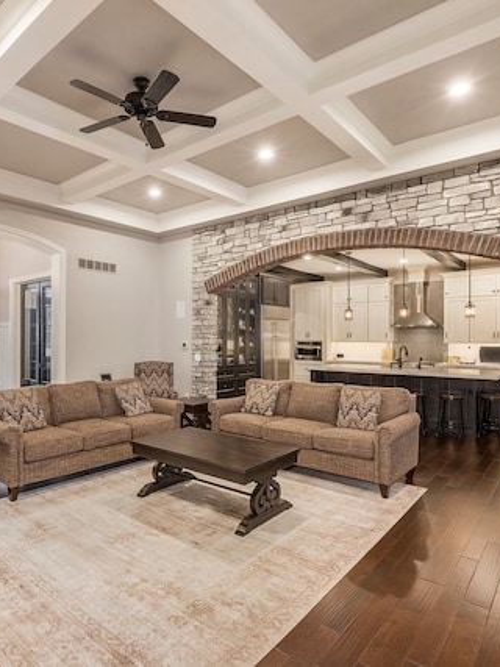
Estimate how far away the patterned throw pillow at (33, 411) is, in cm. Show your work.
Edges: (32, 391), (32, 430)
True span ≈ 36.9 cm
Apparent span = 430 - 391 = 39 px
Focal length ≈ 460 px
Depth = focal length · true span / apparent span = 460 · 36.9 / 39 = 435.2 cm
